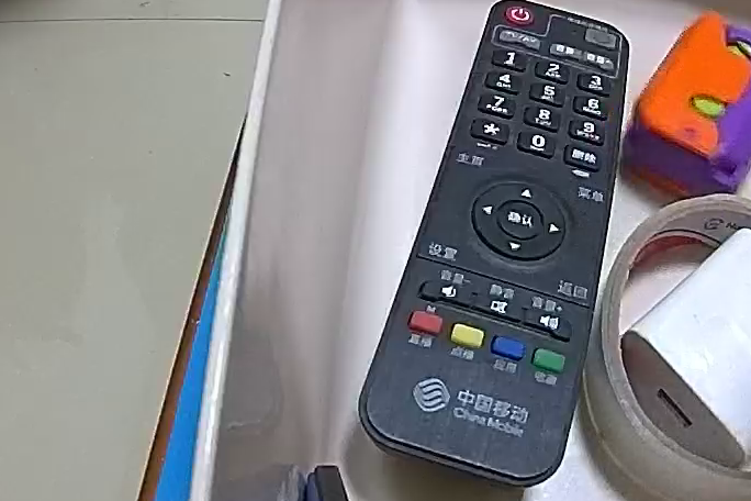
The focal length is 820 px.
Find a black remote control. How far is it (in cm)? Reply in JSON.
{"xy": [472, 382], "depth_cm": 18.6}
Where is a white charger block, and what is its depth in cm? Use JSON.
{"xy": [733, 347], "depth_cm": 18.2}
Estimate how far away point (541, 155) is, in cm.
22.2
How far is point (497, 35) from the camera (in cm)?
25.0
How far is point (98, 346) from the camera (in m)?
0.734
